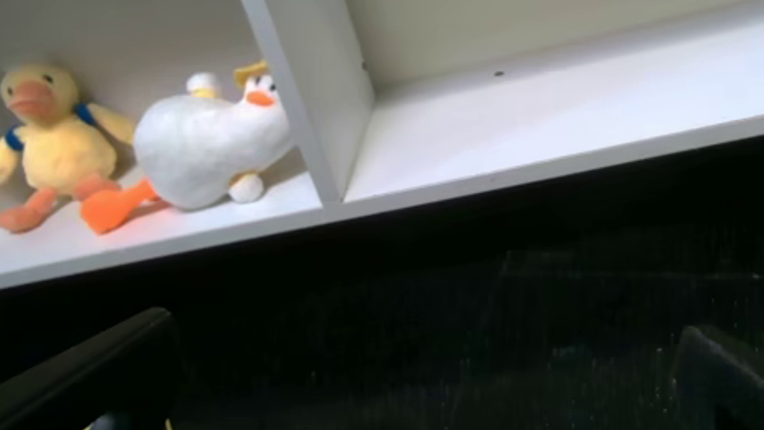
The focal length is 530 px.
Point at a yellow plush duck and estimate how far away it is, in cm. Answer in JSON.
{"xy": [67, 153], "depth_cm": 41.4}
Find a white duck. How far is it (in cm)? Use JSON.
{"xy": [211, 140], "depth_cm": 33.5}
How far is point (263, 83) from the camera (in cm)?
34.0
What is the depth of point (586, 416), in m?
0.264
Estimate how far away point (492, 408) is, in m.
0.280
